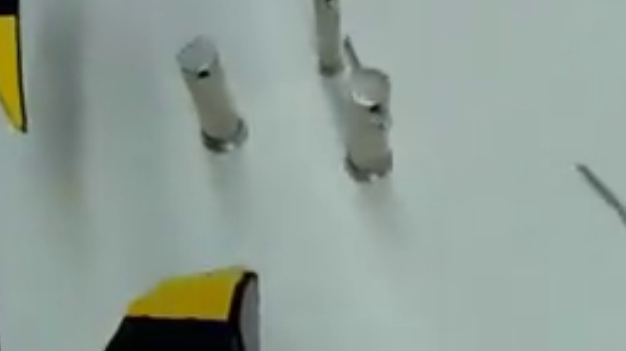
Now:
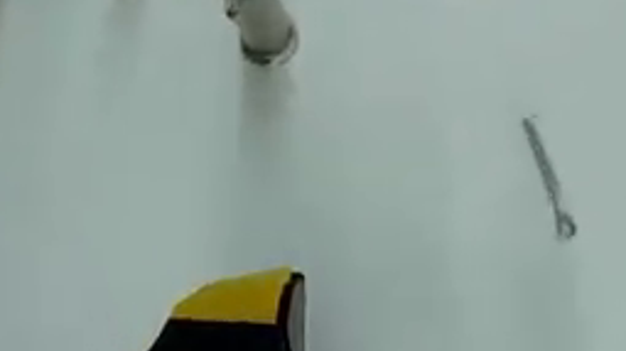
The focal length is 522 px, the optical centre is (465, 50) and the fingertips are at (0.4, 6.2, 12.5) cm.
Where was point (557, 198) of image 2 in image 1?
out of view
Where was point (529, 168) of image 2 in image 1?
[594, 199]
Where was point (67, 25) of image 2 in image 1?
[165, 188]
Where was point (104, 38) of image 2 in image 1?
[212, 192]
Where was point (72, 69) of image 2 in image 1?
[188, 224]
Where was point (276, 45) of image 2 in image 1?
[385, 162]
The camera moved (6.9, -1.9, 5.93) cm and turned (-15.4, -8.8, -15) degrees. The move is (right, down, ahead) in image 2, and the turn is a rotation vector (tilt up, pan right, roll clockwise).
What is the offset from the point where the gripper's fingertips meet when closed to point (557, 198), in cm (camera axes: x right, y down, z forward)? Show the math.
In image 1: out of view, so can't triangulate
Depth ≈ 20.3 cm
Right of the camera ≈ 3.7 cm
Down from the camera ≈ 6.0 cm
Offset = (right, down, depth) − fingertips = (3.7, 6.0, 20.3) − (0.4, 6.2, 12.5) = (3.3, -0.2, 7.8) cm
Between the fingers? no
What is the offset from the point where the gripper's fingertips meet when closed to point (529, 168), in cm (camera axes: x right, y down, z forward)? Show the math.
In image 1: (594, 199)
Lens distortion: small
With the camera's turn undone = (594, 199) rotated by (15.4, 8.8, 15) degrees = (648, 98)
Disparity in x = 648 − 529 = 119 px
Pixels from centre = 648 − 465 = 183 px
Depth = (focal length × move right − pixels from centre × move ahead) ÷ disparity = (522 × 6.9 − 183 × 5.93) ÷ 119 = (3601.8 − 1085.19) ÷ 119 = 2516.61 ÷ 119 = 21.1 cm
Right of the camera = (x − centre x) × depth ÷ focal length = (529 − 465) × 21.1 ÷ 522 = 2.6 cm
Down from the camera = (y − centre y) × depth ÷ focal length = (168 − 50) × 21.1 ÷ 522 = 4.8 cm
Offset = (right, down, depth) − fingertips = (2.6, 4.8, 21.1) − (0.4, 6.2, 12.5) = (2.2, -1.4, 8.6) cm
Between the fingers? no
